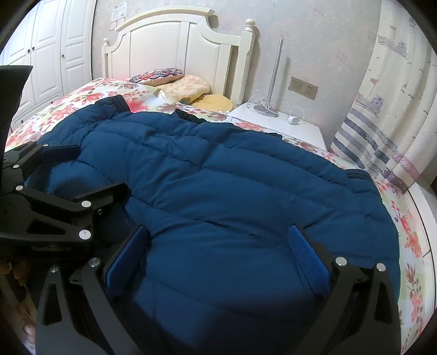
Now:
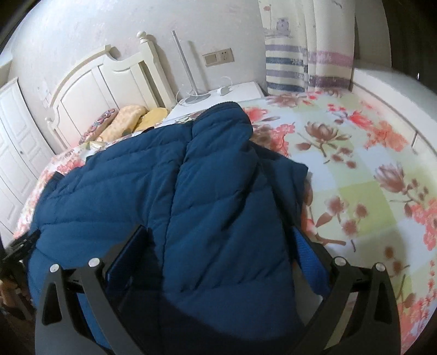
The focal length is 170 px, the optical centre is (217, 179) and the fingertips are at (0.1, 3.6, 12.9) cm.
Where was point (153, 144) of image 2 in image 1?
[325, 174]
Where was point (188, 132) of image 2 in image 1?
[349, 183]
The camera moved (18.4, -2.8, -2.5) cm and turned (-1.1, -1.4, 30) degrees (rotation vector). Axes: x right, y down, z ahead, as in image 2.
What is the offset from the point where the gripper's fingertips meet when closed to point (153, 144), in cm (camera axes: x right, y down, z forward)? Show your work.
Match in image 1: (325, 174)
Lens distortion: too large to triangulate
Depth by eye ≈ 17.6 cm
Right of the camera ≈ -7.2 cm
Down from the camera ≈ -4.0 cm
From the fingertips = (right, down, depth) − fingertips = (-7.2, -4.0, 17.6) − (0.1, 3.6, 12.9) = (-7.3, -7.6, 4.7) cm
Would the fingertips close on that exact spot? no
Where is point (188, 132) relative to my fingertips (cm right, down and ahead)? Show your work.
Match in image 1: (349, 183)
Lens distortion: too large to triangulate
Depth by eye ≈ 17.9 cm
Right of the camera ≈ -3.2 cm
Down from the camera ≈ -5.2 cm
From the fingertips = (right, down, depth) − fingertips = (-3.2, -5.2, 17.9) − (0.1, 3.6, 12.9) = (-3.3, -8.8, 5.0) cm
Would the fingertips close on that exact spot? no
